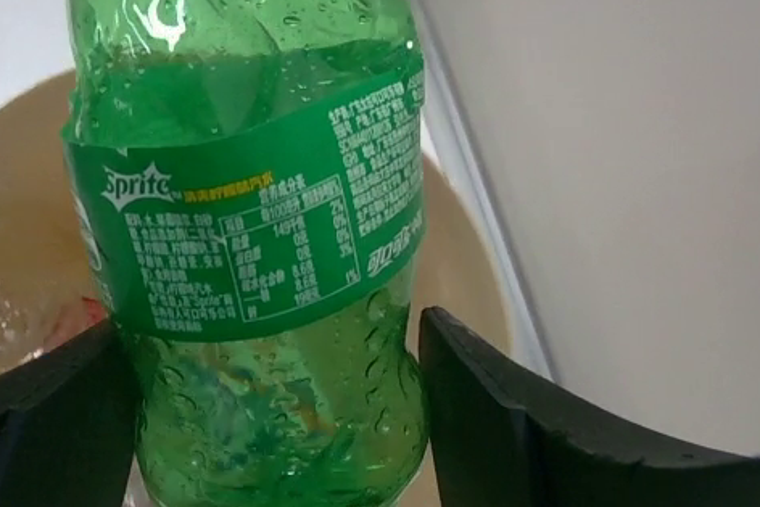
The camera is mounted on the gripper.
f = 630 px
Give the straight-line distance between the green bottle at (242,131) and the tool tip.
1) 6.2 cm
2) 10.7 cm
1
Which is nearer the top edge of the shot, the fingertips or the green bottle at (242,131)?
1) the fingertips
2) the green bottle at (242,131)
2
